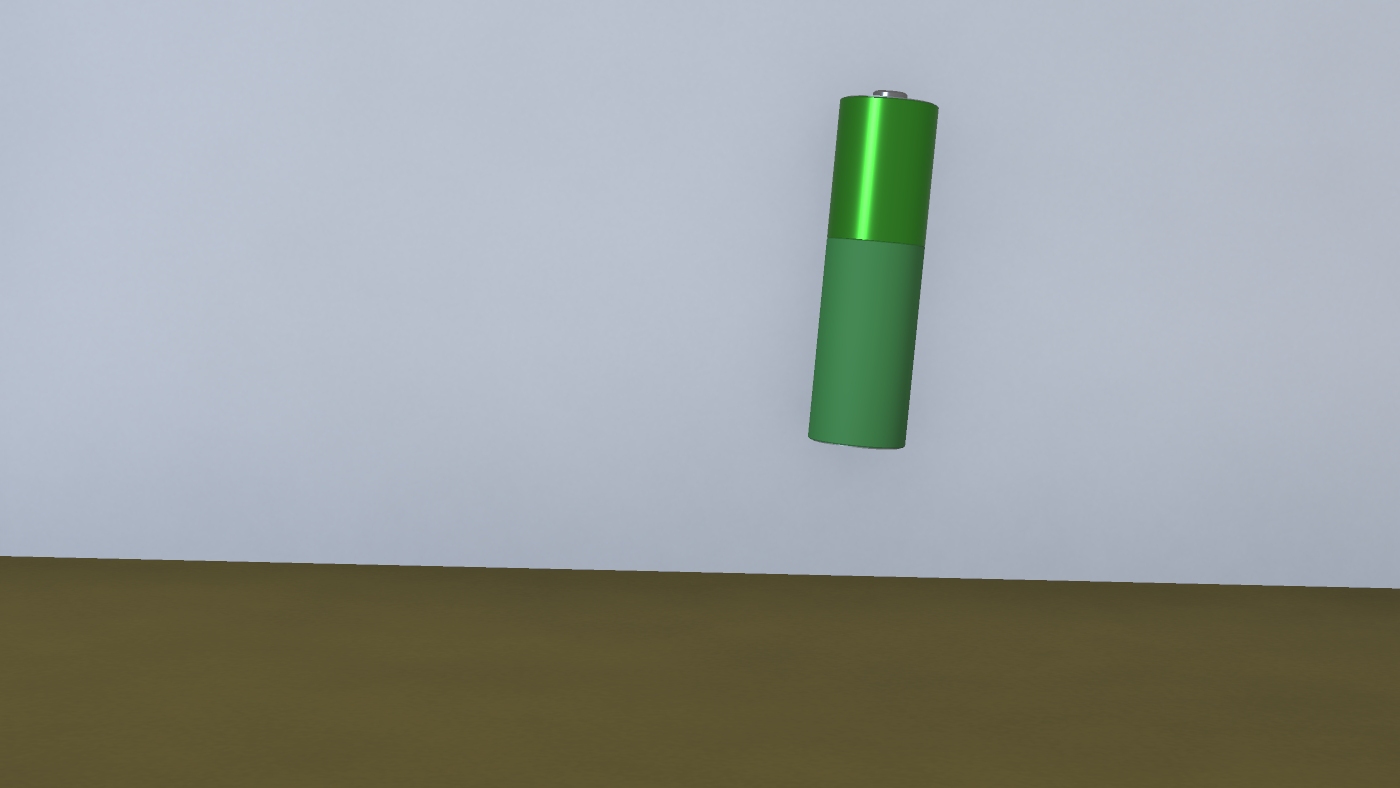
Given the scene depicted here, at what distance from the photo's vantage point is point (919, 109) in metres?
0.249

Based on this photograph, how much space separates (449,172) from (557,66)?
2.3cm

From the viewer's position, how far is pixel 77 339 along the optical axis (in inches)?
10.43

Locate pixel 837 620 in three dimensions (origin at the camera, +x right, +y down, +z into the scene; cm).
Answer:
(1.8, 3.0, 23.2)

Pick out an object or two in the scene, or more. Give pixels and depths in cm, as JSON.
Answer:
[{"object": "battery", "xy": [873, 270], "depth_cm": 25.0}]

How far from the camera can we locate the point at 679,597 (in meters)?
0.246

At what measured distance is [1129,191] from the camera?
26.3cm

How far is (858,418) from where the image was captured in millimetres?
251

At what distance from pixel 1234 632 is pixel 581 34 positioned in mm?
126

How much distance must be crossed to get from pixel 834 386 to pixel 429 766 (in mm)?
108

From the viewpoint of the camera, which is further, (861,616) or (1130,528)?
(1130,528)

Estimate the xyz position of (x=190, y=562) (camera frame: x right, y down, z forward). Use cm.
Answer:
(-7.7, 2.5, 26.5)

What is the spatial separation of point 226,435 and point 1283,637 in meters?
0.154

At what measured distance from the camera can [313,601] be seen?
237 millimetres

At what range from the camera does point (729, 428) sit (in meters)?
0.266

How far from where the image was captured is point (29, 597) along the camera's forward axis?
0.235m
